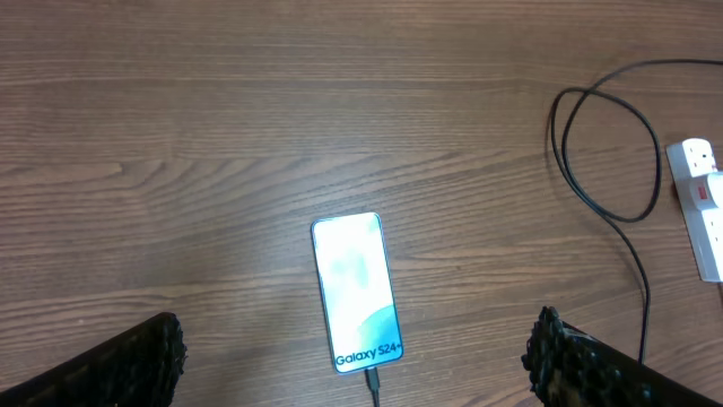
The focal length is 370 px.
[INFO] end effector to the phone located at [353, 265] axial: 250 mm.
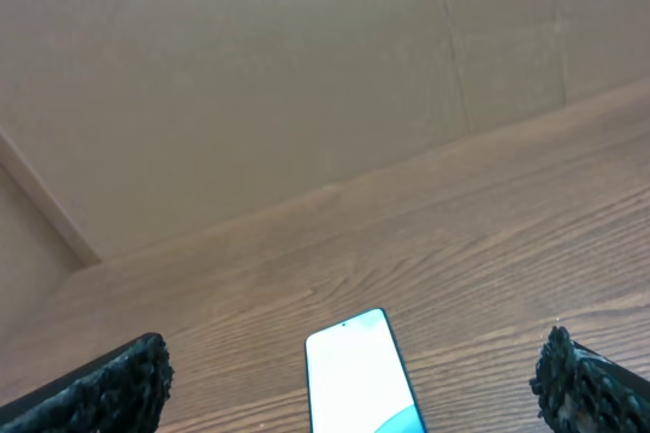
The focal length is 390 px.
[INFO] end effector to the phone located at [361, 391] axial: 122 mm.
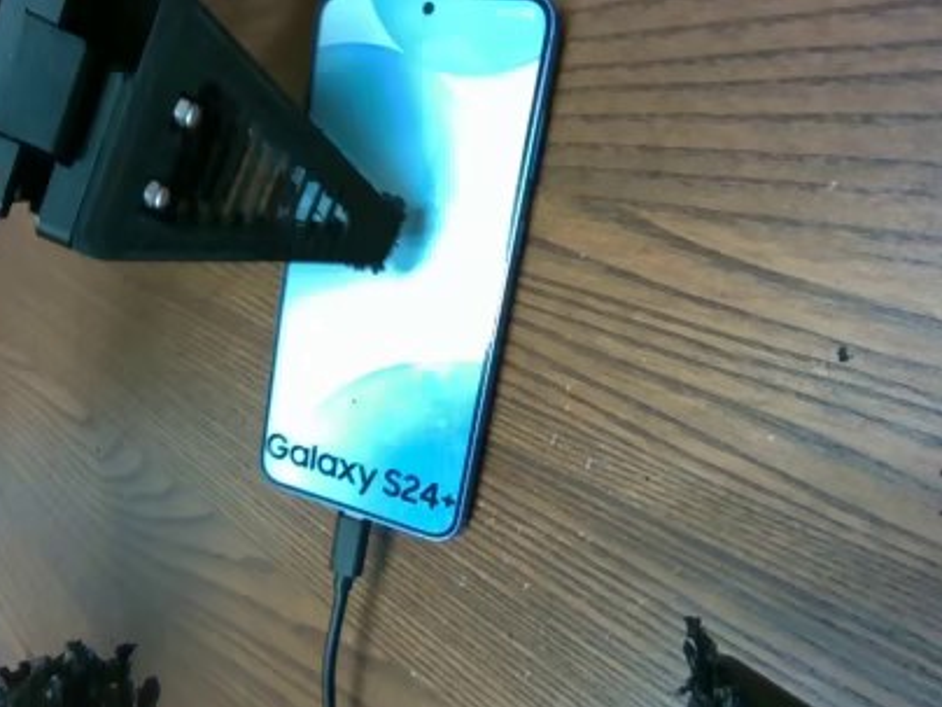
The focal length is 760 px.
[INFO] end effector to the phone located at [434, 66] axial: 171 mm.
